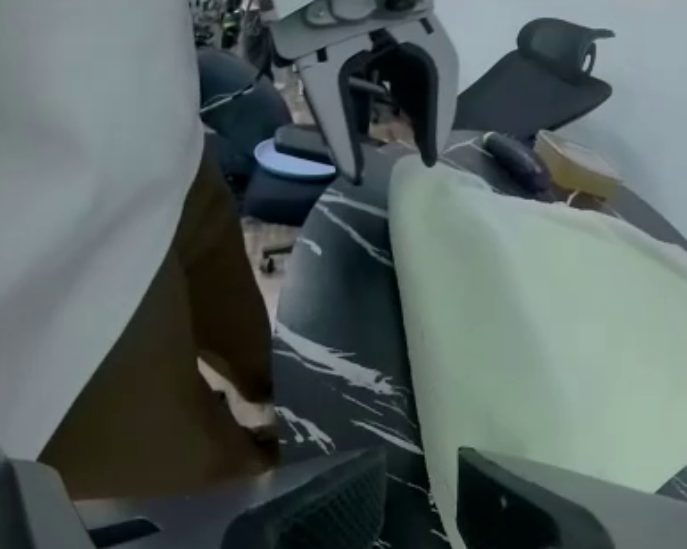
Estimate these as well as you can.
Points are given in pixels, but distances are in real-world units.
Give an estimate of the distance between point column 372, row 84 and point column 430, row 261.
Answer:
910 mm
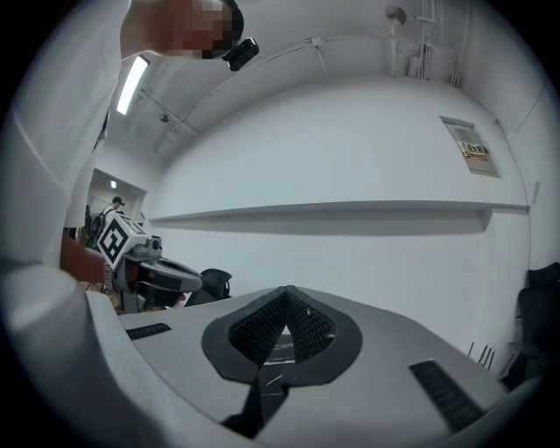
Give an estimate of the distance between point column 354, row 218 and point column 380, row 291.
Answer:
460 mm
